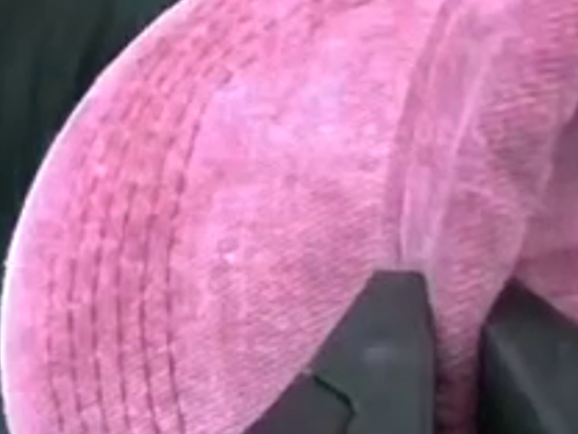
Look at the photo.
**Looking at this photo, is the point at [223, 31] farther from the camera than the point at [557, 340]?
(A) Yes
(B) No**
A

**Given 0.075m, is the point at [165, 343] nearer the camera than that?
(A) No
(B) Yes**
A

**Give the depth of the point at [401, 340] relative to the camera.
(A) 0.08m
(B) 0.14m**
A

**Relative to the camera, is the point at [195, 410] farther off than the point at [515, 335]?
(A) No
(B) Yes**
B

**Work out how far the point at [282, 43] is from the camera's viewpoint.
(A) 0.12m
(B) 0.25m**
A

